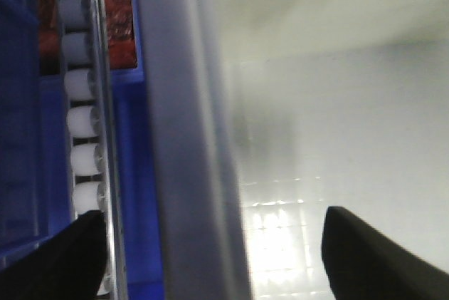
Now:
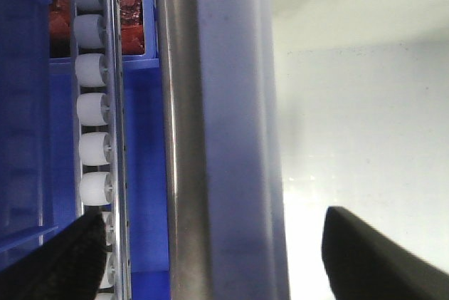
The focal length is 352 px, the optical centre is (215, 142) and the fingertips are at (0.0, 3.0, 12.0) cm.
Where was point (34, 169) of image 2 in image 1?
[28, 181]
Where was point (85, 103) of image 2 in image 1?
[75, 116]
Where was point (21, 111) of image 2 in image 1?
[14, 126]
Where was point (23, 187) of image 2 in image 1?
[18, 200]
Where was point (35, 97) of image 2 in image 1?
[27, 113]
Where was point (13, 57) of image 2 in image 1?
[4, 75]
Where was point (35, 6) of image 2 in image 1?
[24, 26]
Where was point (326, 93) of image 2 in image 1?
[306, 97]
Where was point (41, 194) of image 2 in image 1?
[35, 205]
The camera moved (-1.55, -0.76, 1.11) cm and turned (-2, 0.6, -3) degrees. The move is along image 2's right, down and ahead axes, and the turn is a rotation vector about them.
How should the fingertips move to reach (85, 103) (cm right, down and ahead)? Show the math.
Same point in image 1: (75, 116)
Lens distortion: small
Corrected for the turn = (75, 116) rotated by (2, -0.6, 3) degrees = (72, 96)
Shift in x = 72 - 85 = -13 px
Pixels from centre = 72 - 215 = -143 px
Depth = (focal length × move right - pixels from centre × move ahead) / shift = (352 × (-1.55) - (-143) × 1.11) / (-13) = (-545.6 - (-158.73)) / (-13) = -386.87 / (-13) = 29.8 cm
Right of the camera = (x - centre x) × depth / focal length = (85 - 215) × 29.8 / 352 = -11.0 cm
Down from the camera = (y - centre y) × depth / focal length = (103 - 142) × 29.8 / 352 = -3.3 cm
Offset = (right, down, depth) - fingertips = (-11.0, -3.3, 29.8) - (0.0, 3.0, 12.0) = (-11.0, -6.3, 17.8) cm
Is that point where the fingertips would close? no
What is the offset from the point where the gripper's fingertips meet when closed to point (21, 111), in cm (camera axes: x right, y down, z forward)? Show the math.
Same point in image 1: (14, 126)
Lens distortion: small
Corrected for the turn = (14, 126) rotated by (2, -0.6, 3) degrees = (10, 103)
Shift in x = 10 - 21 = -11 px
Pixels from centre = 10 - 215 = -205 px
Depth = (focal length × move right - pixels from centre × move ahead) / shift = (352 × (-1.55) - (-205) × 1.11) / (-11) = (-545.6 - (-227.55)) / (-11) = -318.05 / (-11) = 28.9 cm
Right of the camera ≈ -15.7 cm
Down from the camera ≈ -2.5 cm
Offset = (right, down, depth) - fingertips = (-15.7, -2.5, 28.9) - (0.0, 3.0, 12.0) = (-15.7, -5.5, 16.9) cm
Is that point where the fingertips would close? no
